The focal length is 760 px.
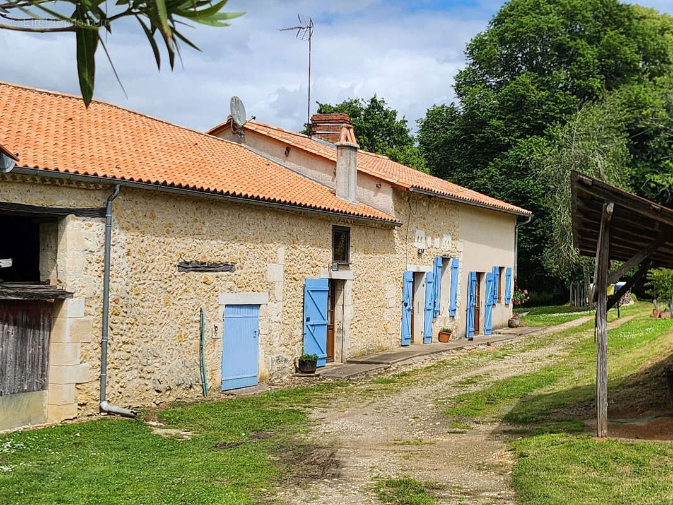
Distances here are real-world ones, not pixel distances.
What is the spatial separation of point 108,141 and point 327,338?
248 inches

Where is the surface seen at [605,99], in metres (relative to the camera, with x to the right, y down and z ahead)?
(10.31, -5.85, 29.27)

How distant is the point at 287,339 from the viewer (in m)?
13.8

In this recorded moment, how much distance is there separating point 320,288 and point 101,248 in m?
5.48

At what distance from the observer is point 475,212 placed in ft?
72.0

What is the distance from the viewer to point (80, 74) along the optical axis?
7.80ft

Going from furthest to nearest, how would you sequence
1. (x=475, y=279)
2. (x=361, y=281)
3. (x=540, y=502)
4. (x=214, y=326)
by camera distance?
1. (x=475, y=279)
2. (x=361, y=281)
3. (x=214, y=326)
4. (x=540, y=502)

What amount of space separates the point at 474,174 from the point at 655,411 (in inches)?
939

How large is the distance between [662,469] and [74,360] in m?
6.85

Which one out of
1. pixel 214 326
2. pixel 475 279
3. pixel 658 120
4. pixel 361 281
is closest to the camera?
pixel 214 326

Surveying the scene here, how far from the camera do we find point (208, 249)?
1184cm

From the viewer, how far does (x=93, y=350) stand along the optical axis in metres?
9.91

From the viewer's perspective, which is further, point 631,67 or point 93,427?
point 631,67

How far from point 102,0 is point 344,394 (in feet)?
34.6

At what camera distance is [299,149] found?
1788cm

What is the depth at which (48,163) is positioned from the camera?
30.8ft

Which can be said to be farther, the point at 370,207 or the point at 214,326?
the point at 370,207

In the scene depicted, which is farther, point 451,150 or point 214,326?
point 451,150

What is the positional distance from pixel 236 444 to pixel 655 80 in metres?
29.2

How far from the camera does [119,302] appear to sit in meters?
10.3

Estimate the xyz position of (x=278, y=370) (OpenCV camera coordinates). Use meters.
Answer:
(-1.03, 2.08, 13.55)

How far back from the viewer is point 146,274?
10773 millimetres

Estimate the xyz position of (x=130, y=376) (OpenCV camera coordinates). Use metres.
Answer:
(-2.82, 1.70, 10.47)
